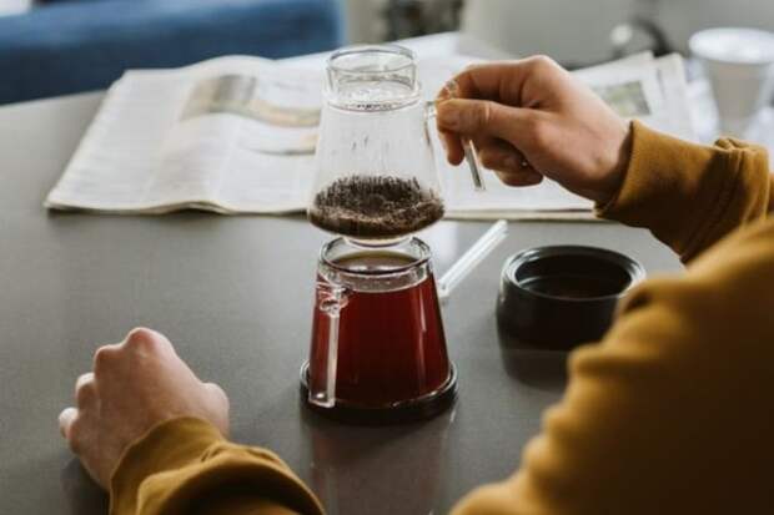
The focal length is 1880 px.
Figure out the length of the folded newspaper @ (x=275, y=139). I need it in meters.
I'd put the folded newspaper @ (x=275, y=139) at 0.55 m.
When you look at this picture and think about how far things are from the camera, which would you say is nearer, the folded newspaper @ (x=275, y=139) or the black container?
I'd say the black container.
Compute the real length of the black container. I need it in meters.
Roughly 0.11 m at its longest.
